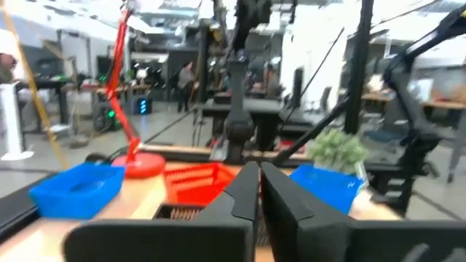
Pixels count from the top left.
(1) So, the blue basket near (73, 195) or the black basket near (175, 212), which would you say is farther from the gripper's fingertips?
(A) the blue basket
(B) the black basket
Solution: (A)
(2) In the frame, is the red basket near (185, 193) right or left of the jaws?
(A) left
(B) right
Solution: (A)
